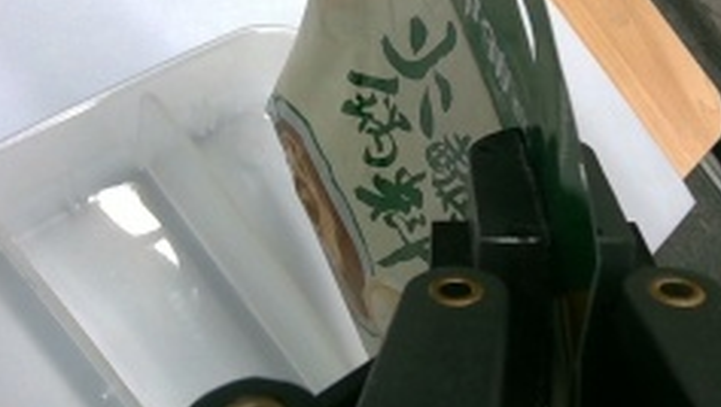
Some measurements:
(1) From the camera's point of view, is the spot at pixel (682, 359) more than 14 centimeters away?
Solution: No.
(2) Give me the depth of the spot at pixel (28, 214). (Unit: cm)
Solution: 23.6 centimeters.
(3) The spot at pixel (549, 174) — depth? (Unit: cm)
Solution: 8.6 centimeters.
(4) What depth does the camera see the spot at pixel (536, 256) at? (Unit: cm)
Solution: 7.9 centimeters.
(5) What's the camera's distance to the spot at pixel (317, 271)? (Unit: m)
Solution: 0.261 meters.
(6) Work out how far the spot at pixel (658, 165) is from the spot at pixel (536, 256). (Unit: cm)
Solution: 28.7 centimeters.
